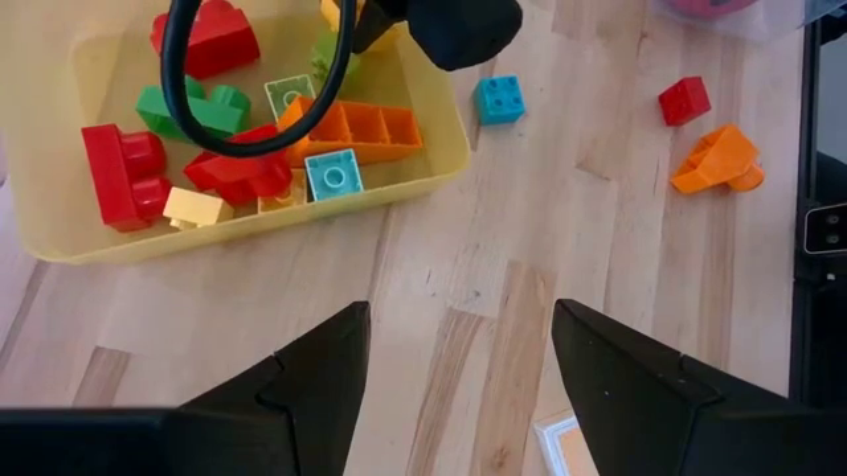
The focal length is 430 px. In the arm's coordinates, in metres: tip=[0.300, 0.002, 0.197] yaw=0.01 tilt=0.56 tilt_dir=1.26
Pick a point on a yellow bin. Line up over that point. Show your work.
Yellow bin: pixel (81, 60)
Where the gripper would land: (385, 318)
Error right in the picture: about -0.222 m
Error up in the picture: about 0.183 m
Picture right, in the arm's axes = (cos(yaw), sin(yaw)) = (cos(0.01), sin(0.01)) = (1.000, 0.010)
Picture up, in the arm's axes = (-sin(yaw), cos(yaw)) = (-0.010, 1.000)
Move = error right * picture right + error up * picture up = -0.222 * (1.000, 0.010) + 0.183 * (-0.010, 1.000) = (-0.224, 0.181) m
New position = tip + move = (0.300, 0.002) + (-0.224, 0.181) = (0.076, 0.183) m
Distance to move = sqrt((-0.224)^2 + 0.181^2) = 0.288 m
Already lined up (within 0.02 m)? 0.288 >= 0.02, so no
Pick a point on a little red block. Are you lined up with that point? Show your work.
Little red block: pixel (683, 101)
Where the gripper would land: (385, 318)
Error right in the picture: about 0.258 m
Error up in the picture: about 0.186 m
Picture right, in the arm's axes = (cos(yaw), sin(yaw)) = (cos(0.01), sin(0.01)) = (1.000, 0.010)
Picture up, in the arm's axes = (-sin(yaw), cos(yaw)) = (-0.010, 1.000)
Move = error right * picture right + error up * picture up = 0.258 * (1.000, 0.010) + 0.186 * (-0.010, 1.000) = (0.256, 0.189) m
New position = tip + move = (0.300, 0.002) + (0.256, 0.189) = (0.556, 0.191) m
Distance to move = sqrt(0.256^2 + 0.189^2) = 0.318 m
Lined up (within 0.02 m)? 0.318 >= 0.02, so no
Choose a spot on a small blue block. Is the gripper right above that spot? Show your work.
Small blue block: pixel (498, 98)
Where the gripper would land: (385, 318)
Error right in the picture: about 0.085 m
Error up in the picture: about 0.172 m
Picture right, in the arm's axes = (cos(yaw), sin(yaw)) = (cos(0.01), sin(0.01)) = (1.000, 0.010)
Picture up, in the arm's axes = (-sin(yaw), cos(yaw)) = (-0.010, 1.000)
Move = error right * picture right + error up * picture up = 0.085 * (1.000, 0.010) + 0.172 * (-0.010, 1.000) = (0.083, 0.173) m
New position = tip + move = (0.300, 0.002) + (0.083, 0.173) = (0.383, 0.175) m
Distance to move = sqrt(0.083^2 + 0.173^2) = 0.192 m
Lined up (within 0.02 m)? 0.192 >= 0.02, so no
